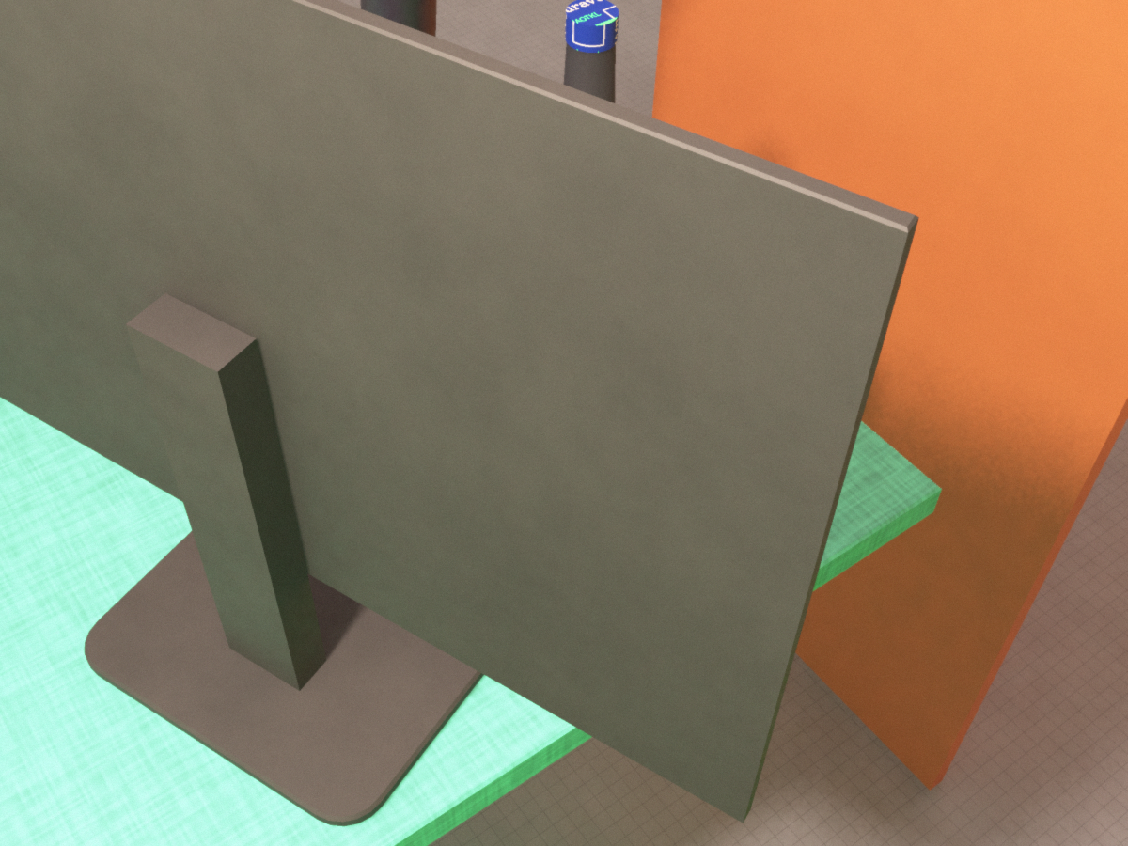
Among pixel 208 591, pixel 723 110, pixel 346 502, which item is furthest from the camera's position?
pixel 723 110

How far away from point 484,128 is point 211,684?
1.534 feet

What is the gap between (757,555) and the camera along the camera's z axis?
478mm

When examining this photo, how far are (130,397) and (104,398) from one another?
28mm

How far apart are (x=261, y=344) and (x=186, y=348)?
3.3 cm

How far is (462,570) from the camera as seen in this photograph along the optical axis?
611mm

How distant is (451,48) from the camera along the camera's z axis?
404mm

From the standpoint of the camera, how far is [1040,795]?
1472mm

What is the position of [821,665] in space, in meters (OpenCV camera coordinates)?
(0.311, 0.294, 1.555)

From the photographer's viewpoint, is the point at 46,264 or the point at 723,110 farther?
the point at 723,110

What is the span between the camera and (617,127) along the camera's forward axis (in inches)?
15.04

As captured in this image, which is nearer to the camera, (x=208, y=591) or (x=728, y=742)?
(x=728, y=742)

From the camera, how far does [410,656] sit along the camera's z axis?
2.554 ft

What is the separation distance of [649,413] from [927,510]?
0.50 metres

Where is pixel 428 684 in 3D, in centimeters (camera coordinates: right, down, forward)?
(-8.1, 15.6, 76.6)

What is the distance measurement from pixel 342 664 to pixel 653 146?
483 millimetres

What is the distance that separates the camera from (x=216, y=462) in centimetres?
62.1

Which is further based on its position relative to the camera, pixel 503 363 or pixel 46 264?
pixel 46 264

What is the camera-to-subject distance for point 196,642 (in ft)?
2.57

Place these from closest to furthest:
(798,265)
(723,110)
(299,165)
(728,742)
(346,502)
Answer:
(798,265)
(299,165)
(728,742)
(346,502)
(723,110)

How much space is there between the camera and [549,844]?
142.1 cm

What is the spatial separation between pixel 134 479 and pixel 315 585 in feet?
0.54

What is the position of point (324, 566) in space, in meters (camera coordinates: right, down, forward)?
(-0.129, 0.077, 0.694)
